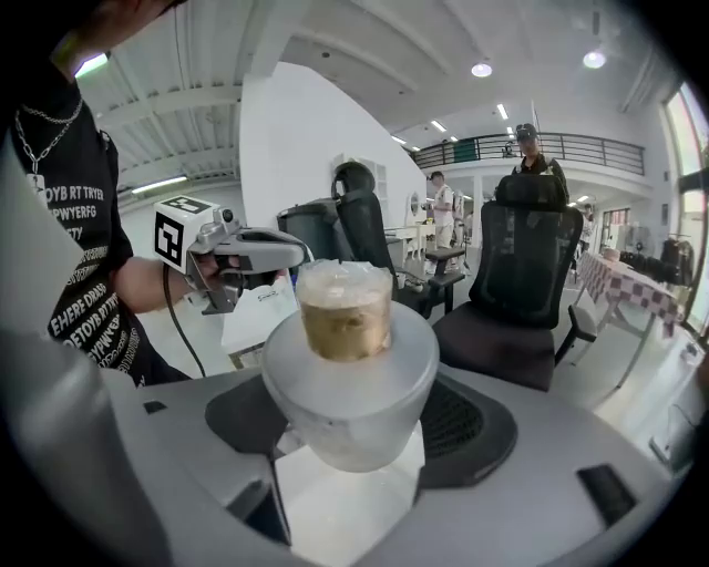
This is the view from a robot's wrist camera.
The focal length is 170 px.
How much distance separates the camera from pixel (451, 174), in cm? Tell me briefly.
From the viewpoint of this photo, pixel (451, 174) is 463.3 centimetres away.

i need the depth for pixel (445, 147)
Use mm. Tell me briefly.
The depth of pixel (445, 147) is 4495 millimetres.

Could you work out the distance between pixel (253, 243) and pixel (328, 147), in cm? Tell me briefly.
Pixel (253, 243) and pixel (328, 147) sit about 286.9 centimetres from each other.

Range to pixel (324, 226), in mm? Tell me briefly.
Seen from the camera, pixel (324, 226) lies at a depth of 1098 millimetres.

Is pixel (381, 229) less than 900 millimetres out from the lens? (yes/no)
Yes.

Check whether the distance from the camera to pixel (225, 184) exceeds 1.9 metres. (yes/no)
Yes.

